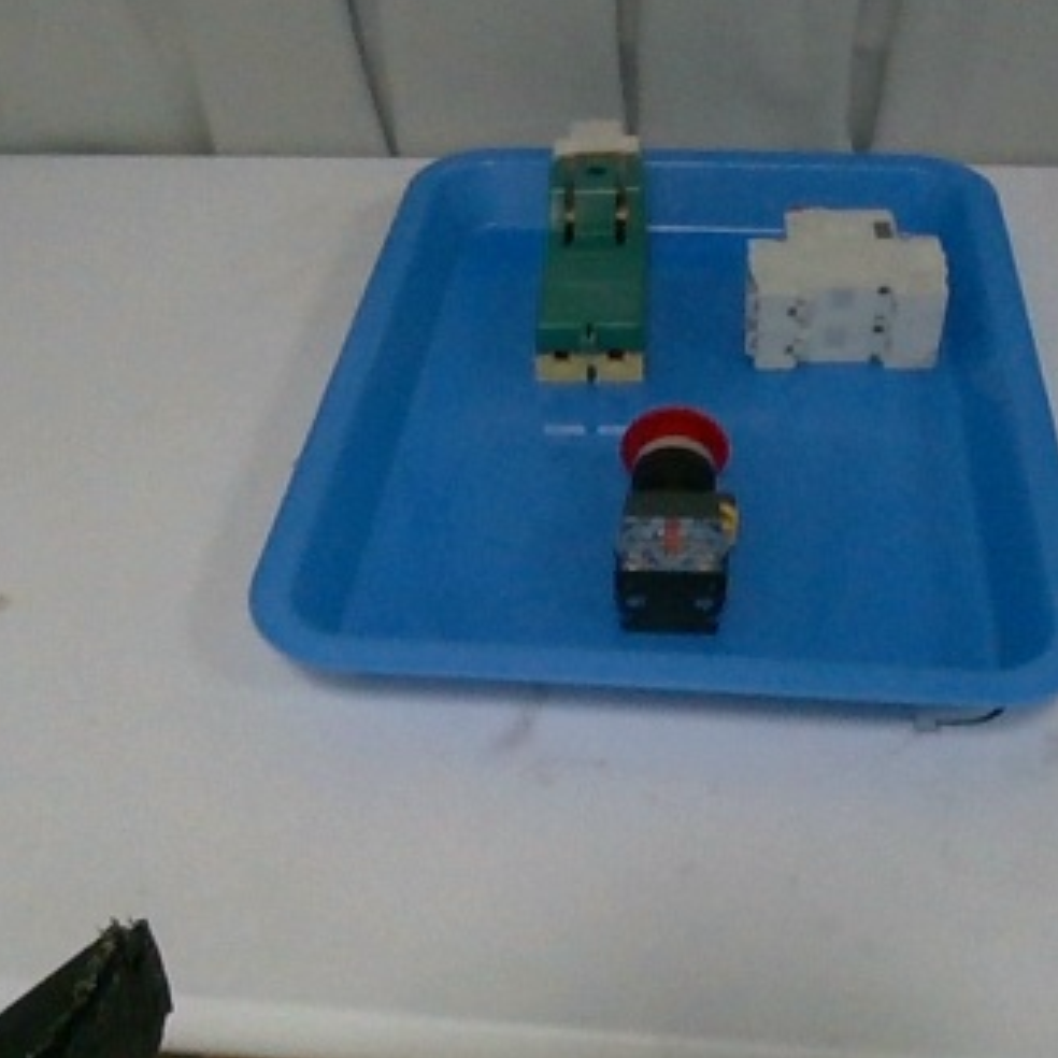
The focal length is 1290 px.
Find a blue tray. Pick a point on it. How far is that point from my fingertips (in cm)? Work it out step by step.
Where the fingertips would meet: at (660, 942), depth ≈ 10.2 cm
Blue tray: at (424, 524), depth ≈ 47.2 cm
Forward = object depth − fingertip depth = 47.2 − 10.2 = 37.0 cm
Right of the fingertips ≈ -5.4 cm
Down from the fingertips ≈ -7.5 cm
Straight-line distance = √(forward² + right² + down²) = √(37.0² + (-5.4)² + (-7.5)²) = 38.1 cm
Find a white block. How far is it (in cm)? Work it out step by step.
Pixel: (846, 301)
Opposite edges: (746, 288), (946, 288)
Size in the image = 946 − 746 = 200 px
Real size ≈ 7.7 cm
Depth = focal length × real size ÷ size in the image = 1290 × 7.7 ÷ 200 = 49.7 cm
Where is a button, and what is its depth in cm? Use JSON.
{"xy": [675, 517], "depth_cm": 42.1}
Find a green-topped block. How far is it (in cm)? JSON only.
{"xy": [598, 266], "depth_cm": 52.9}
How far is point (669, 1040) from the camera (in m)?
0.336
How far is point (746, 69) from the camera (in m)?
0.590
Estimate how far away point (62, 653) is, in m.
0.440
